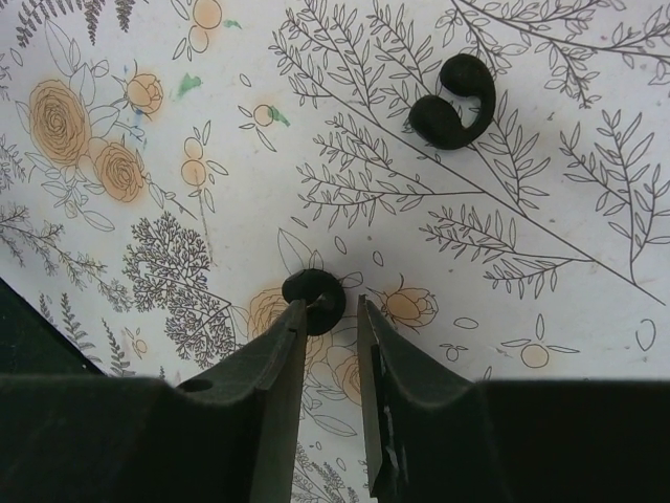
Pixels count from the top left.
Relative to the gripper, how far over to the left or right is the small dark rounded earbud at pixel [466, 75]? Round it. Roughly 0.04 meters right for the small dark rounded earbud at pixel [466, 75].
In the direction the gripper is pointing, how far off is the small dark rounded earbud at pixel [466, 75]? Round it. 0.04 meters ahead.
